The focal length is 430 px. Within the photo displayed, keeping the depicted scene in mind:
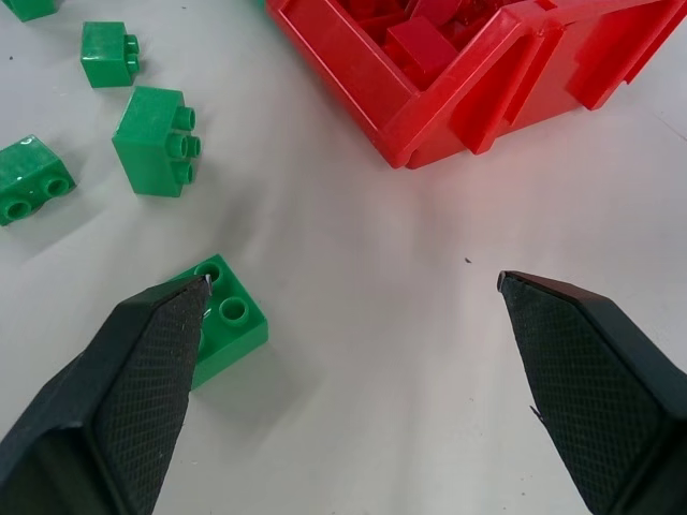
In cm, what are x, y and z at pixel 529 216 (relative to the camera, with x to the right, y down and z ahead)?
(9.8, -2.0, 21.6)

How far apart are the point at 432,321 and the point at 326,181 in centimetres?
8.5

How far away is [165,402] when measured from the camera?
75 millimetres

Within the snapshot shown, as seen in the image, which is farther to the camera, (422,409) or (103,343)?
(422,409)

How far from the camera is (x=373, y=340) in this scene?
0.170 meters

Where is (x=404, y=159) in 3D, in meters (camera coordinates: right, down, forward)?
(0.029, -0.042, 0.186)

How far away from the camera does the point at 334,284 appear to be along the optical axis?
18.1cm

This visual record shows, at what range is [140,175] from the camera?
180mm

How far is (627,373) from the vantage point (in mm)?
62

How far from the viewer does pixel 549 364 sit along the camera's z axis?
0.269 ft

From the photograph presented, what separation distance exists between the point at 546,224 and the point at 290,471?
0.548ft

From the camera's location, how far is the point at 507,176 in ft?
0.750

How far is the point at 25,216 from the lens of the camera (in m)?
0.175

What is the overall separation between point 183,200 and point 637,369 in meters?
0.180

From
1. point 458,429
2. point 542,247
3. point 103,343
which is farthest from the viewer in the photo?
point 542,247

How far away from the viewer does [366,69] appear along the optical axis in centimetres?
19.5

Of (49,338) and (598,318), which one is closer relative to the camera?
(598,318)

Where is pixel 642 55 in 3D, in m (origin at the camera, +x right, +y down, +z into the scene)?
(0.172, -0.113, 0.237)

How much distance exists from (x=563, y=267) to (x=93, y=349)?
0.652 ft

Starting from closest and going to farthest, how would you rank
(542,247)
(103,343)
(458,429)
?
(103,343), (458,429), (542,247)

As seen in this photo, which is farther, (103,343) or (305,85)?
(305,85)

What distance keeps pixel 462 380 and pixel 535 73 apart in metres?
0.133

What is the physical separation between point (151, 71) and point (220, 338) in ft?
0.589
